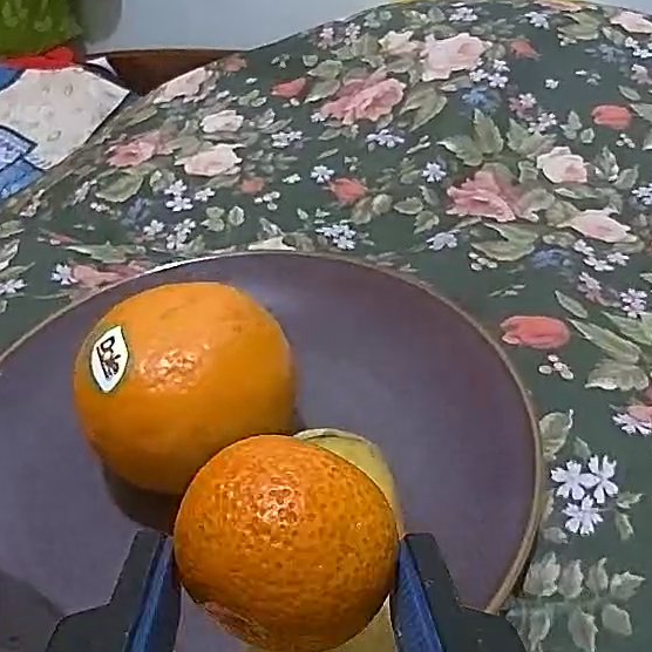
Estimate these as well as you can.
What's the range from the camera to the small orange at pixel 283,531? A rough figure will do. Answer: Roughly 11 cm.
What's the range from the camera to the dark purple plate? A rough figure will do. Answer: Roughly 24 cm.
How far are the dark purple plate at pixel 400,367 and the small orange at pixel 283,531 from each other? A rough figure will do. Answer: Roughly 15 cm.
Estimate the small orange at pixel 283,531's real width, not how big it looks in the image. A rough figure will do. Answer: Roughly 4 cm.
